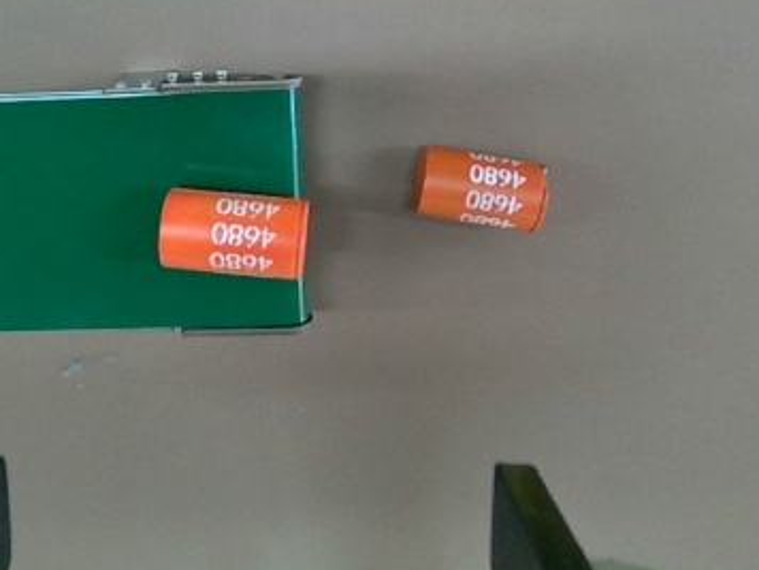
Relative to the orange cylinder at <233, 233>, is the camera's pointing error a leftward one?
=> No
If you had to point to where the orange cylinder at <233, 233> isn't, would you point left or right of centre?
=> Right
